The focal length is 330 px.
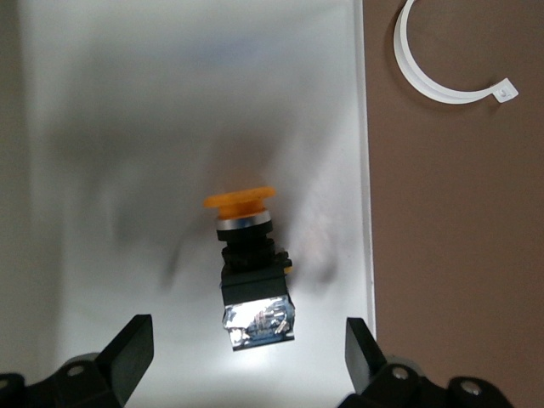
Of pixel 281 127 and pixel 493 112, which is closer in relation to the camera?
pixel 281 127

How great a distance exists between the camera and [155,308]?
193mm

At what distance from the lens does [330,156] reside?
19.6 cm

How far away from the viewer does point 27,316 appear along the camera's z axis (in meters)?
0.190

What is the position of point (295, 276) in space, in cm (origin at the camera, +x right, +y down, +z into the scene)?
(1.3, 4.3, 19.7)

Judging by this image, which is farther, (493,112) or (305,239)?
(493,112)

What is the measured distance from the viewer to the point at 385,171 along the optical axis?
408 mm

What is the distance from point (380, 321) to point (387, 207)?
0.143 m

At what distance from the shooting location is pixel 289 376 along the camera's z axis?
0.649 feet

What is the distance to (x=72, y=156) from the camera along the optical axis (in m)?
0.190

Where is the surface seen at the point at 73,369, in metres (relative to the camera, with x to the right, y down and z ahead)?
(-0.066, 0.054, 0.107)

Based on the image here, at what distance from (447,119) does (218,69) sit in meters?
0.332

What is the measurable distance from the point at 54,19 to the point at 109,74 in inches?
1.69

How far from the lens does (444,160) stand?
410 mm

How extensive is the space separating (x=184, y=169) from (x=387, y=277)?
1.022 ft

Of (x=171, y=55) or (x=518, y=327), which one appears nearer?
(x=171, y=55)

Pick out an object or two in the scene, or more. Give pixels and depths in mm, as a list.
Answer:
- button (247, 256): 170 mm

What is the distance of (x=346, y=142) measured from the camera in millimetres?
197
